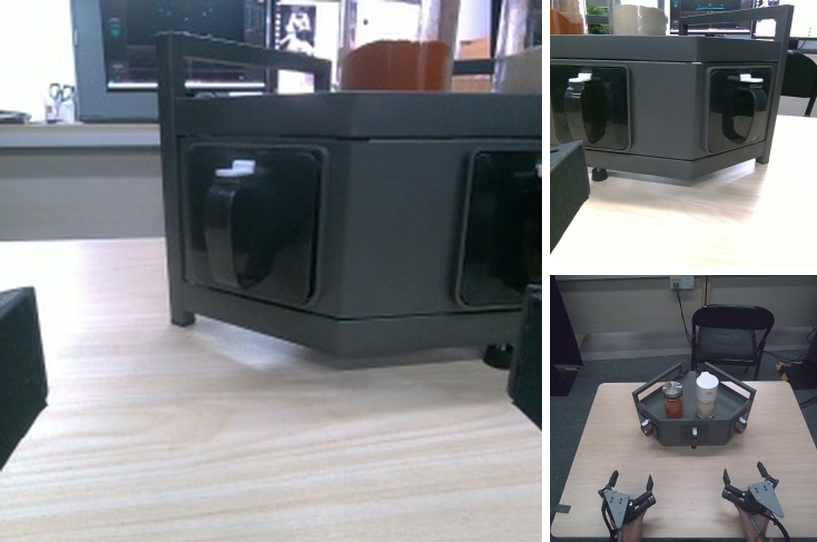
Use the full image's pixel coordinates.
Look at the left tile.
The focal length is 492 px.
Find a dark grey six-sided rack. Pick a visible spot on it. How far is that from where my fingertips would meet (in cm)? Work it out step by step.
Where the fingertips would meet: pixel (273, 300), depth ≈ 11.2 cm
Dark grey six-sided rack: pixel (416, 226), depth ≈ 21.0 cm
Ahead = object depth - fingertip depth = 21.0 - 11.2 = 9.8 cm
Right of the fingertips ≈ 7.1 cm
Down from the fingertips ≈ -2.5 cm
Straight-line distance = √(ahead² + right² + down²) = √(9.8² + 7.1² + (-2.5)²) = 12.4 cm
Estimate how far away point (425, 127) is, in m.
0.198
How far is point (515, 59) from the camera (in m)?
0.254
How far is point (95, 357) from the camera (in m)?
0.240
